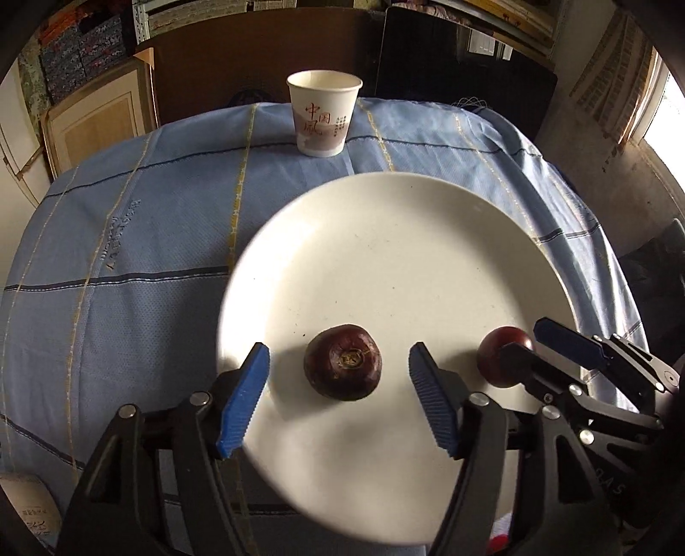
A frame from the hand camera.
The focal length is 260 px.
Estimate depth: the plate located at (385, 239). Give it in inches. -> 7.9
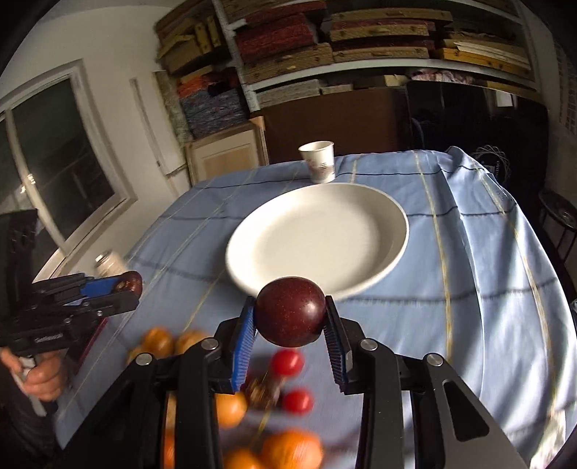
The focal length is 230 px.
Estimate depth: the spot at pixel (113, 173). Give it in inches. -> 43.7
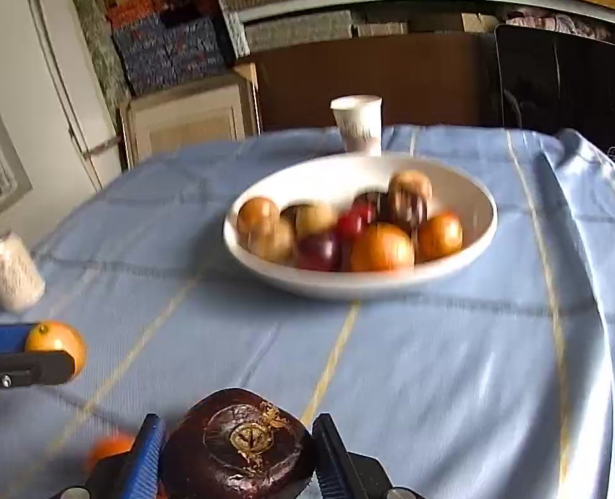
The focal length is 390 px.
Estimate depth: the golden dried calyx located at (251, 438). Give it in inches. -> 3.9
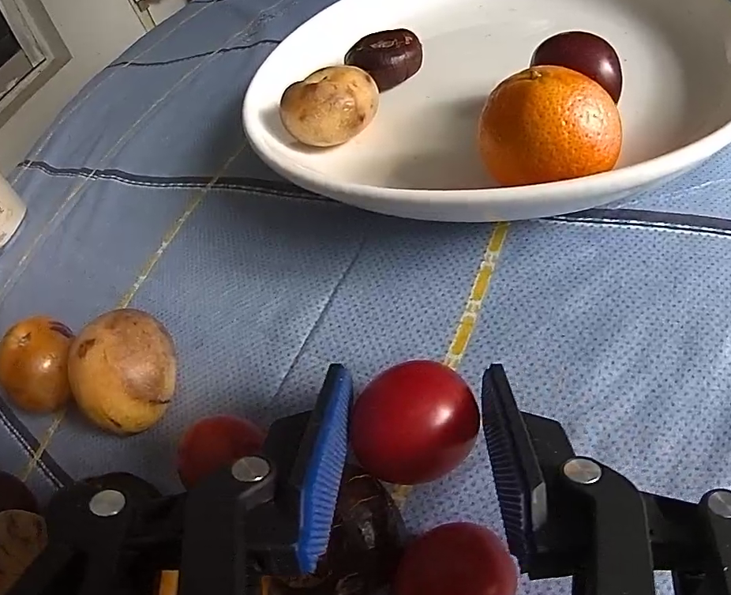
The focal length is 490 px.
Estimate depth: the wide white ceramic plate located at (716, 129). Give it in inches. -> 4.9
